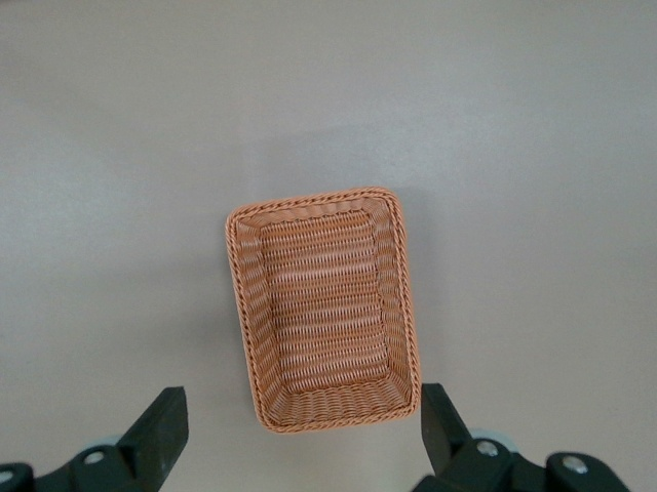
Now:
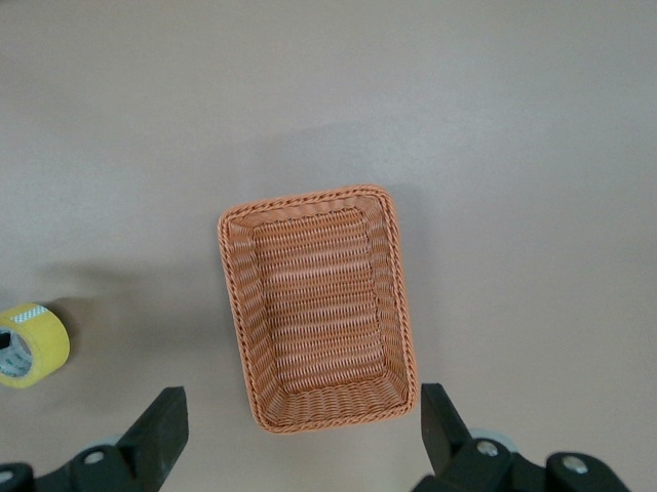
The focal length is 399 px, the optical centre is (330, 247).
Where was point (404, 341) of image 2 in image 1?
[409, 343]
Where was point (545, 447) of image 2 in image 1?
[546, 447]
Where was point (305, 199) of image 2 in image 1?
[313, 200]
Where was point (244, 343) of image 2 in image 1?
[249, 342]
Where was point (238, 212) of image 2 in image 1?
[246, 212]
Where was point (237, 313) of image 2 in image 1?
[243, 312]
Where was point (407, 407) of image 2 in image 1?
[410, 409]
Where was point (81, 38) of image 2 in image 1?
[94, 36]
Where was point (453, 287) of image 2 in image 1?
[457, 290]
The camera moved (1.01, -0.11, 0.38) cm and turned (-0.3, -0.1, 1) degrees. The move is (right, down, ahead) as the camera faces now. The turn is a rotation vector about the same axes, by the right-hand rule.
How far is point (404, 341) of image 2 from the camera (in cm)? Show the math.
Match in image 1: (409, 343)
Lens distortion: small
Without the rotation = (409, 343) rotated by (0.3, 0.1, -1) degrees = (411, 339)
Parallax in x = 411 - 404 = 7 px, too small to triangulate
Depth by eye: about 56.3 cm
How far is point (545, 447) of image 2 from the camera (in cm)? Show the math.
Match in image 1: (546, 447)
Lens distortion: small
Without the rotation = (546, 447) rotated by (0.3, 0.1, -1) degrees = (550, 441)
Parallax in y = 441 - 447 = -6 px, too small to triangulate
Depth by eye: about 64.2 cm
